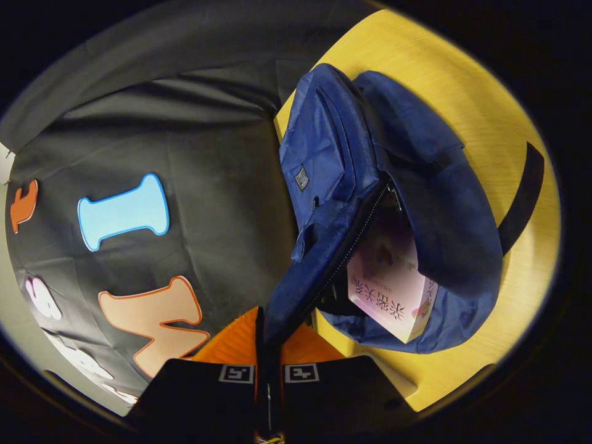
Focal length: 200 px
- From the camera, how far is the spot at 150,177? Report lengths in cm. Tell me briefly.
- From where the picture was taken, the spot at 150,177 is about 40.7 cm away.
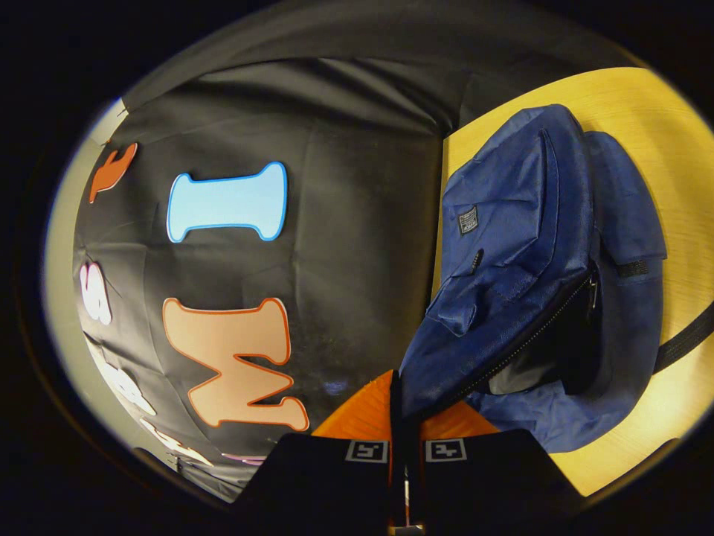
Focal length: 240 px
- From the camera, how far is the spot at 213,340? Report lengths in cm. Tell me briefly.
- From where the picture was taken, the spot at 213,340 is about 42.7 cm away.
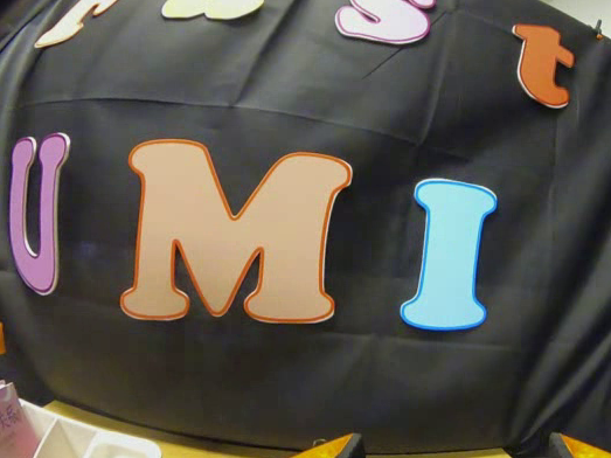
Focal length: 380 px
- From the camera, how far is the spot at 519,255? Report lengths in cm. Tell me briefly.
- From where the picture was taken, the spot at 519,255 is about 68.8 cm away.
